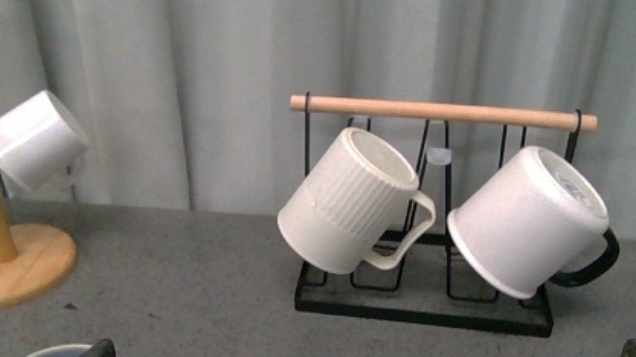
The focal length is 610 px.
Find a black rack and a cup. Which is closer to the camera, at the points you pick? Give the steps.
Black rack: pixel (432, 289), depth ≈ 56.4 cm
Cup: pixel (360, 185), depth ≈ 45.7 cm
Comparison: 45.7 < 56.4
Closer: cup
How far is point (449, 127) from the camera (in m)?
0.54
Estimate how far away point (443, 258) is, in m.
0.61
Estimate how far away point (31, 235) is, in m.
0.63
